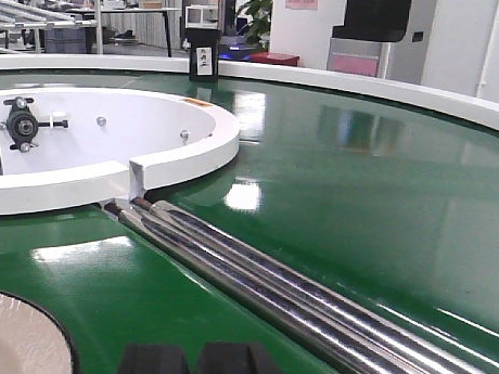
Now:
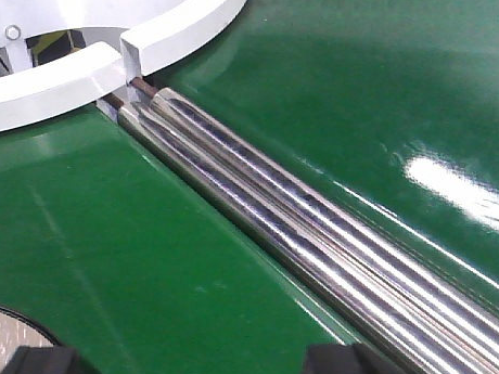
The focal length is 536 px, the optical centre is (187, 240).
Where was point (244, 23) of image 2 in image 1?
[231, 171]
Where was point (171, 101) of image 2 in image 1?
[167, 211]
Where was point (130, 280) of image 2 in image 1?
[117, 312]
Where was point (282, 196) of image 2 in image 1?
[258, 270]
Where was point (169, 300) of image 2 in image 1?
[151, 327]
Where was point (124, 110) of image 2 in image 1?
[124, 212]
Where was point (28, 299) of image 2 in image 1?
hidden
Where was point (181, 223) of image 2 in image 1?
[168, 280]
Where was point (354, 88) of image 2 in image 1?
[321, 211]
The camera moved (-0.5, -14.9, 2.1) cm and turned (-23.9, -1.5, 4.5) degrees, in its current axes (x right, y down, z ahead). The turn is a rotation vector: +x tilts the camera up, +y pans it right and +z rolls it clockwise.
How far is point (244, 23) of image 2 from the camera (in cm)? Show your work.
In image 1: (231, 171)
Lens distortion: small
With the camera's turn undone = (231, 171) rotated by (23.9, 1.5, -4.5) degrees = (237, -90)
Parallax in y = -90 - 23 = -113 px
Pixels from centre = -90 - 240 = -330 px
Depth = (focal length × move down - pixels from centre × move ahead) / parallax = (536 × (-14.9) - (-330) × 2.1) / (-113) = (-7986.4 - (-693)) / (-113) = -7293.4 / (-113) = 64.5 cm
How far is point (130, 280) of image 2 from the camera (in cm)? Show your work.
In image 1: (117, 312)
Lens distortion: small
With the camera's turn undone = (117, 312) rotated by (23.9, 1.5, -4.5) degrees = (126, 89)
Parallax in y = 89 - 280 = -191 px
Pixels from centre = 89 - 240 = -151 px
Depth = (focal length × move down - pixels from centre × move ahead) / parallax = (536 × (-14.9) - (-151) × 2.1) / (-191) = (-7986.4 - (-317.1)) / (-191) = -7669.3 / (-191) = 40.2 cm
